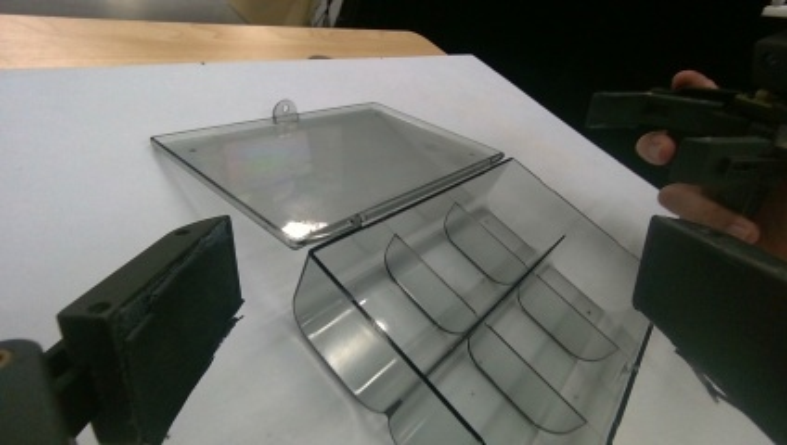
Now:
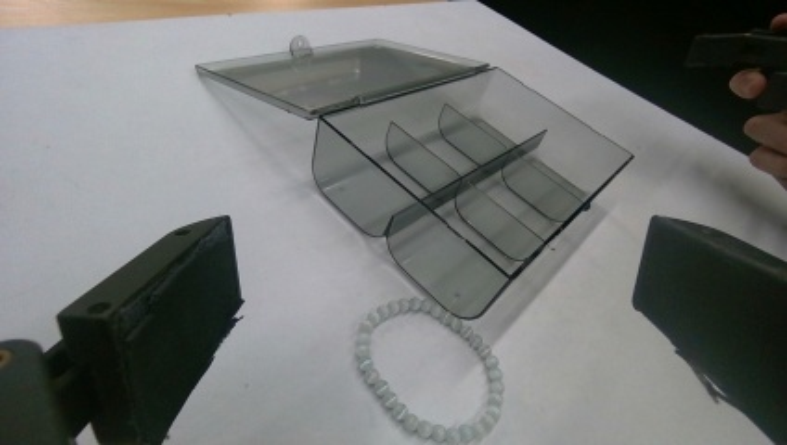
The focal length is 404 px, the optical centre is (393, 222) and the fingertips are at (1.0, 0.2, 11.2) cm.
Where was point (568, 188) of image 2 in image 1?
[585, 307]
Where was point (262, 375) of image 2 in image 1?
out of view
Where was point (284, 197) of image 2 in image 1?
[254, 344]
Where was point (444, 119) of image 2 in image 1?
[450, 219]
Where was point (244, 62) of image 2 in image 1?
[214, 131]
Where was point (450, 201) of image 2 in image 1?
[462, 342]
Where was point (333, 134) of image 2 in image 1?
[324, 277]
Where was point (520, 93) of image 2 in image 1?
[540, 193]
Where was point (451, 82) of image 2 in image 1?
[465, 182]
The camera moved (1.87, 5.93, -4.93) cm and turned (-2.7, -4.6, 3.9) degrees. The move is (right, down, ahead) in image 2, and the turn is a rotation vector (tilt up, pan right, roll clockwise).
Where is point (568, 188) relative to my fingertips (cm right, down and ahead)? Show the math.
Same point in image 1: (585, 307)
Lens distortion: small
Corrected for the turn = (585, 307) rotated by (2.7, 4.6, -3.9) degrees = (630, 276)
Disparity in y = 276 − 188 = 88 px
Pixels from centre = 276 − 222 = 54 px
Depth = (focal length × move down − pixels from centre × move ahead) ÷ disparity = (404 × 5.93 − 54 × (-4.93)) ÷ 88 = (2395.72 − (-266.22)) ÷ 88 = 2661.94 ÷ 88 = 30.2 cm
Right of the camera = (x − centre x) × depth ÷ focal length = (568 − 393) × 30.2 ÷ 404 = 13.1 cm
Down from the camera = (y − centre y) × depth ÷ focal length = (188 − 222) × 30.2 ÷ 404 = -2.5 cm
Offset = (right, down, depth) − fingertips = (13.1, -2.5, 30.2) − (1.0, 0.2, 11.2) = (12.1, -2.7, 19.0) cm
Between the fingers? no
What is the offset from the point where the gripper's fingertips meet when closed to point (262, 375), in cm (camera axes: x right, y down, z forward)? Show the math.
Same point in image 1: out of view, so can't triangulate
Estimated depth ≈ 15.4 cm
Right of the camera = (x − centre x) × depth ÷ focal length = (262 − 393) × 15.4 ÷ 404 = -5.0 cm
Down from the camera = (y − centre y) × depth ÷ focal length = (375 − 222) × 15.4 ÷ 404 = 5.8 cm
Offset = (right, down, depth) − fingertips = (-5.0, 5.8, 15.4) − (1.0, 0.2, 11.2) = (-6.0, 5.6, 4.2) cm
Between the fingers? no
